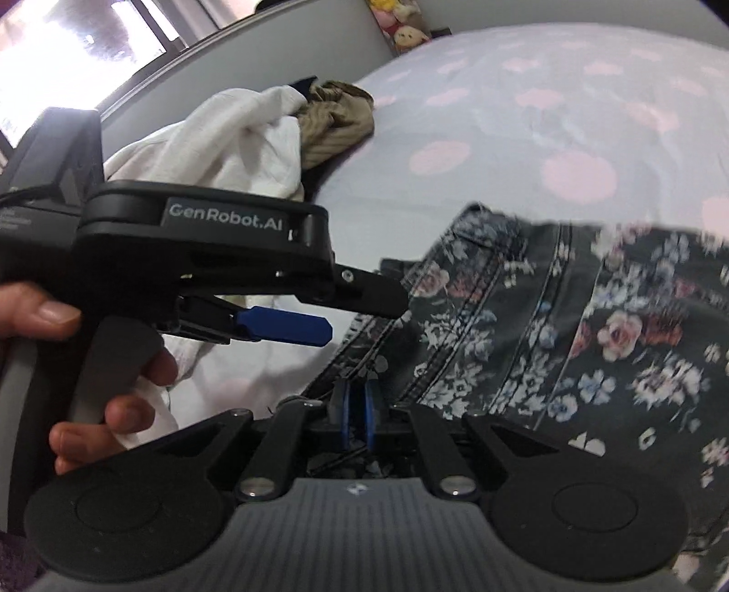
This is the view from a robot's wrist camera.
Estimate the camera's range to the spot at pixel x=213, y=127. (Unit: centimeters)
About 30.0 centimeters

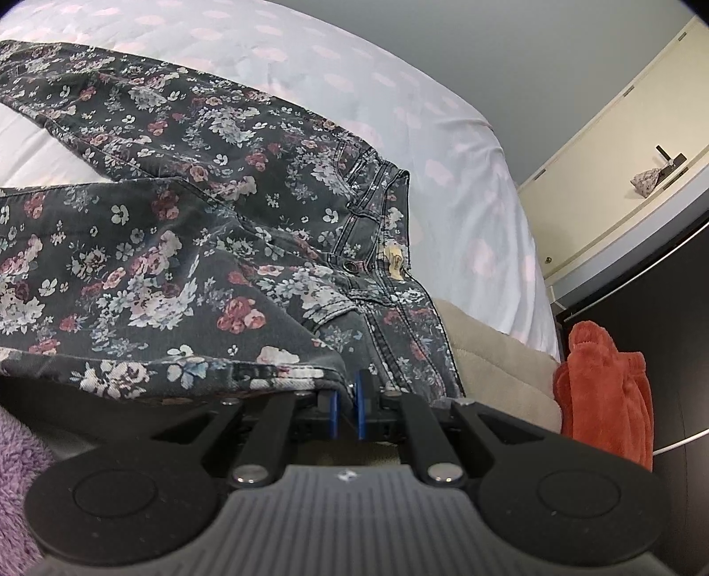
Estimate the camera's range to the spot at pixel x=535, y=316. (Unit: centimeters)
About 47.0 centimeters

